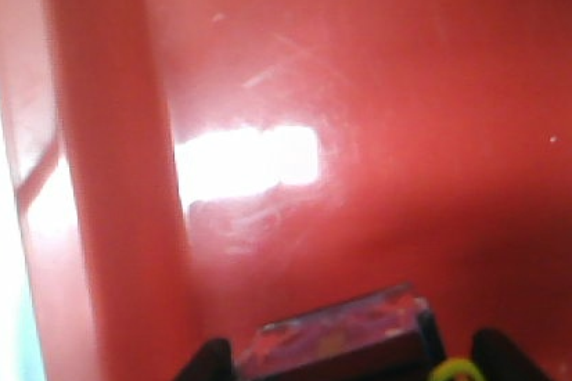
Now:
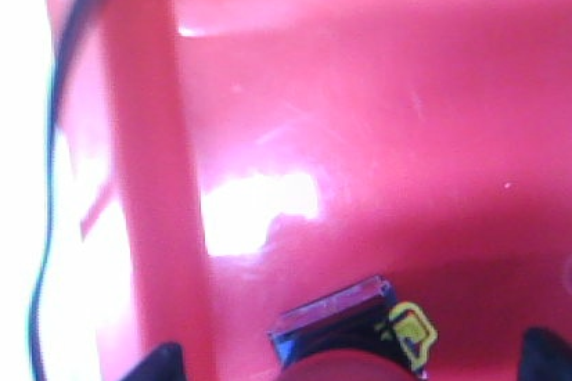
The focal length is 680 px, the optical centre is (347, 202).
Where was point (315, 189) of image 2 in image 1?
[316, 144]
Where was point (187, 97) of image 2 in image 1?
[155, 29]
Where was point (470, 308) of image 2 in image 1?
[503, 289]
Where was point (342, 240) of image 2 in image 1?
[349, 207]
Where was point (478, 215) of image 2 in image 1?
[516, 177]
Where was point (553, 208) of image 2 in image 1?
out of view
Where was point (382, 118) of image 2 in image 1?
[400, 56]
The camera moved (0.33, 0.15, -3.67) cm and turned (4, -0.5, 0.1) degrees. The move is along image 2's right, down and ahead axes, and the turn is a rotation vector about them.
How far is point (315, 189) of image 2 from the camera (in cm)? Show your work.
Match in image 1: (316, 144)
Lens distortion: small
With the camera's turn undone = (316, 144) rotated by (-4, 0.5, -0.1) degrees = (322, 192)
Disparity in x = 322 - 315 = 7 px, too small to triangulate
Estimated depth: about 19.9 cm
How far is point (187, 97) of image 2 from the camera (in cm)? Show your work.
Match in image 1: (155, 29)
Lens distortion: small
With the camera's turn undone = (155, 29) rotated by (-4, 0.5, -0.1) degrees = (164, 79)
Disparity in x = 164 - 187 = -23 px
Pixels from centre = 164 - 347 = -183 px
Depth = (focal length * move right - pixels from centre * move ahead) / disparity = (680 * 0.33 - (-183) * (-3.67)) / (-23) = (224.4 - 671.61) / (-23) = -447.21 / (-23) = 19.4 cm
